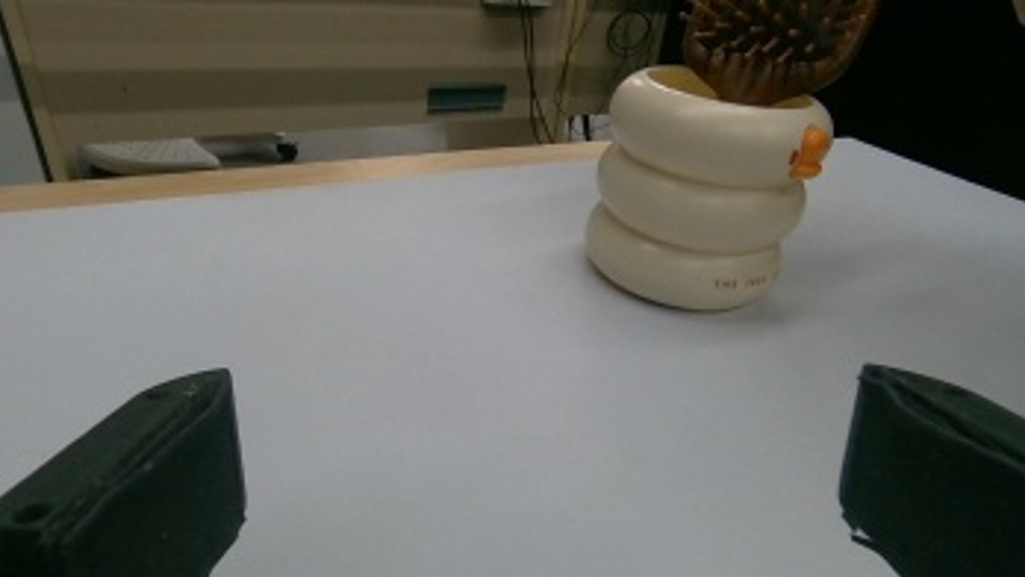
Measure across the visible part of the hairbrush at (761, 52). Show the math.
True span ≈ 7.2 cm
Opposite edges: (684, 52), (852, 52)
Span in pixels = 852 - 684 = 168 px
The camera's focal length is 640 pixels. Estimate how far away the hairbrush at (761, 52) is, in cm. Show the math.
Depth = focal length * true span / span in pixels = 640 * 7.2 / 168 = 27.4 cm
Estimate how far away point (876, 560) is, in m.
0.201
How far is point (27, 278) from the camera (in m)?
0.290
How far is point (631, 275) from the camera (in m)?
0.318
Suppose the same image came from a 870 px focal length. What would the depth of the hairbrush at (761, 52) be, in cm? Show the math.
Depth = focal length * true span / span in pixels = 870 * 7.2 / 168 = 37.3 cm
